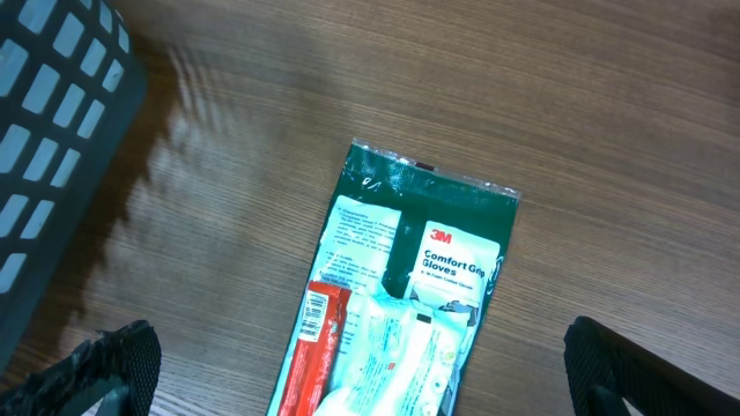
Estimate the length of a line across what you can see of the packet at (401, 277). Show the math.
Physical size ≈ 13.4 cm
Opposite edges: (317, 251), (487, 305)
Size in pixels = √((487 − 317)² + (305 − 251)²) = 178 px
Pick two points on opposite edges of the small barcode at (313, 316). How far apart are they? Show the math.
Physical size ≈ 3.2 cm
Opposite edges: (309, 341), (318, 293)
Size in pixels = √((318 − 309)² + (341 − 293)²) = 49 px
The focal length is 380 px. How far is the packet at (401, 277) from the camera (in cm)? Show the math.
Depth = focal length × physical size ÷ size in pixels = 380 × 13.4 ÷ 178 = 28.6 cm
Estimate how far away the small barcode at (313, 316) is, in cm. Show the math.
Depth = focal length × physical size ÷ size in pixels = 380 × 3.2 ÷ 49 = 24.8 cm
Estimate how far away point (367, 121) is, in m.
0.311
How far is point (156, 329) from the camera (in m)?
0.279
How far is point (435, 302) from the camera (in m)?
0.278
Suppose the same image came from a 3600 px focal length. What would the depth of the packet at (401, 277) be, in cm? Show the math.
Depth = focal length × physical size ÷ size in pixels = 3600 × 13.4 ÷ 178 = 271.0 cm
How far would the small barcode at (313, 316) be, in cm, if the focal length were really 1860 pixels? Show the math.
Depth = focal length × physical size ÷ size in pixels = 1860 × 3.2 ÷ 49 = 121.5 cm
